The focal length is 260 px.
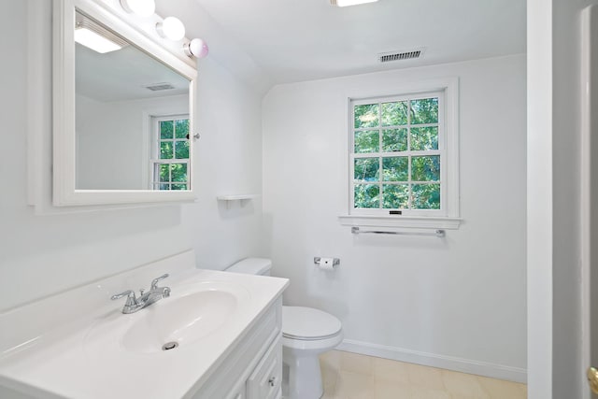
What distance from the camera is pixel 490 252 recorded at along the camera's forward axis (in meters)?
1.86

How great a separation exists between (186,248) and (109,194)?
57cm

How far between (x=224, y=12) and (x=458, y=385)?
2792 mm

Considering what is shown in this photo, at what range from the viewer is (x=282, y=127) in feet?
7.50

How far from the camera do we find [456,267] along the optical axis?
1.92m

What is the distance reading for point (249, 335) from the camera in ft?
3.05

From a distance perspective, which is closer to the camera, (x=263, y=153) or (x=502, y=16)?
(x=502, y=16)

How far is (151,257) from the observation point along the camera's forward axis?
3.85 feet

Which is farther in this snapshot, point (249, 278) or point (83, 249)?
point (249, 278)

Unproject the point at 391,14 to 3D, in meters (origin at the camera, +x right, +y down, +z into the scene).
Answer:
(0.50, -1.00, 1.38)

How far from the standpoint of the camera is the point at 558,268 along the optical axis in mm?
630

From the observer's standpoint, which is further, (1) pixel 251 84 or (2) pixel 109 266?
(1) pixel 251 84

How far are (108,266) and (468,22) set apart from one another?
7.11 feet

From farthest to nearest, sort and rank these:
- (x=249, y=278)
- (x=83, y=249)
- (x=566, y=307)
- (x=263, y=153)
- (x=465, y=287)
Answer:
1. (x=263, y=153)
2. (x=465, y=287)
3. (x=249, y=278)
4. (x=83, y=249)
5. (x=566, y=307)

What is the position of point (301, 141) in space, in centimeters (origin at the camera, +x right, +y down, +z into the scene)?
(2, -51, 224)

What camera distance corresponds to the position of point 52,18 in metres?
0.75

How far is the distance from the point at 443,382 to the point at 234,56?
2684mm

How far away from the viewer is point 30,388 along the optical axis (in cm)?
58

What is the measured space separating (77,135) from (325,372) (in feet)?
6.76

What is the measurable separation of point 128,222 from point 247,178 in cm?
107

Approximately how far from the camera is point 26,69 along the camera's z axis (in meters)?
0.75

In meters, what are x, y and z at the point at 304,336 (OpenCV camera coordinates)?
(0.03, 0.83, 1.55)

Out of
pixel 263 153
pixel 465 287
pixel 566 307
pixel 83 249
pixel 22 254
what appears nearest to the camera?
pixel 566 307
